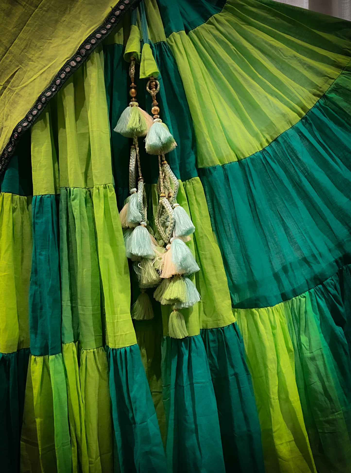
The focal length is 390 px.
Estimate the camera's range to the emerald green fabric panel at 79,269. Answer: Around 60.1 cm.
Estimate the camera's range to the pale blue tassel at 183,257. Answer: Around 56.4 cm.
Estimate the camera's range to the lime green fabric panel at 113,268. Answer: Around 59.3 cm.
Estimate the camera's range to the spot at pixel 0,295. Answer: Around 60.0 cm.
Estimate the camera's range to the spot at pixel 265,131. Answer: Around 66.8 cm.
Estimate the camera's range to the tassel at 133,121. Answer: Around 59.2 cm.
